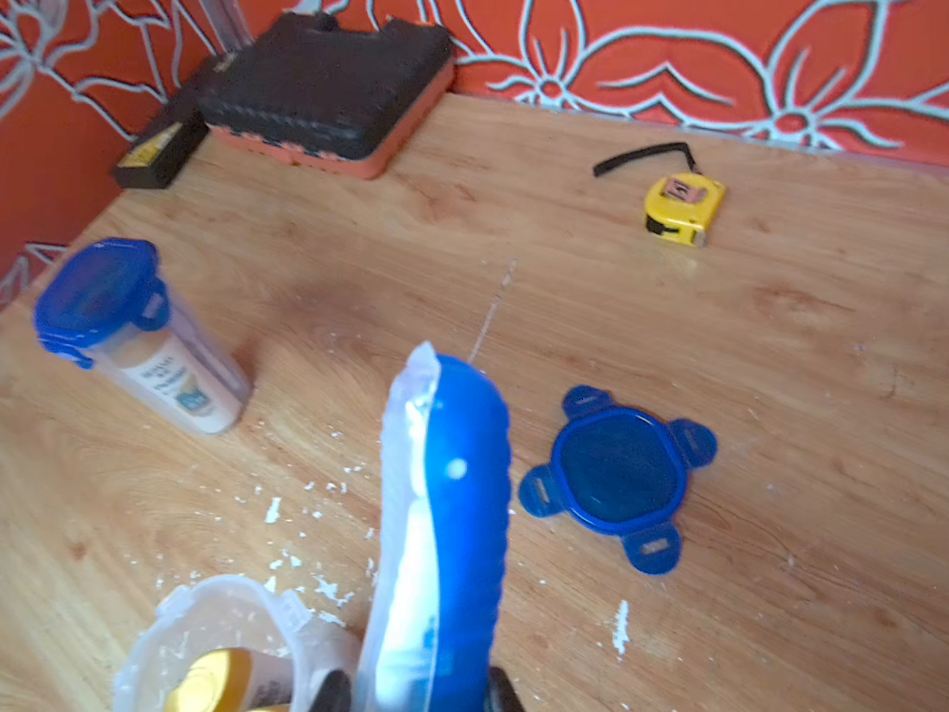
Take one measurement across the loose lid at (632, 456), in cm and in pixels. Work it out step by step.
True size ≈ 8.7 cm
Edge pixels: (594, 531), (653, 416)
Apparent size = sqrt((653 - 594)^2 + (531 - 416)^2) = 129 px
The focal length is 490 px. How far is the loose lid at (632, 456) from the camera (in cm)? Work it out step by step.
Depth = focal length * true size / apparent size = 490 * 8.7 / 129 = 33.0 cm
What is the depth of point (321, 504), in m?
0.378
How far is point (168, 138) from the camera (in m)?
0.638
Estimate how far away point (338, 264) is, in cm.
49.7
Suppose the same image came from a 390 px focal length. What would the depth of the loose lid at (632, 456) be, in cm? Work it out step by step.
Depth = focal length * true size / apparent size = 390 * 8.7 / 129 = 26.3 cm
